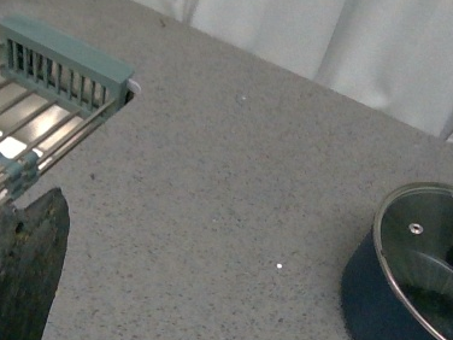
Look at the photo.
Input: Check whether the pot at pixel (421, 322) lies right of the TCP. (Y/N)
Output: Y
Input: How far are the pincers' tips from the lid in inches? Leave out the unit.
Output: 15.6
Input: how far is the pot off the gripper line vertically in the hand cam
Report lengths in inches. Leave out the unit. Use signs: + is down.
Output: 8.1
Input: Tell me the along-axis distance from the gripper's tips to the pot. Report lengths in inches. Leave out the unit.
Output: 5.0
